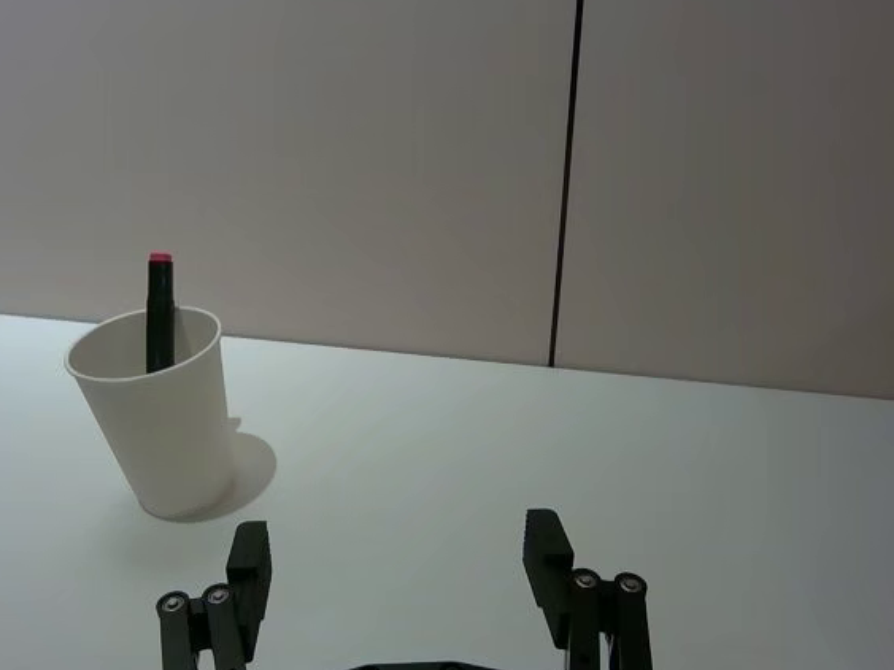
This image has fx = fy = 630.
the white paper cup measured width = 0.072 meters
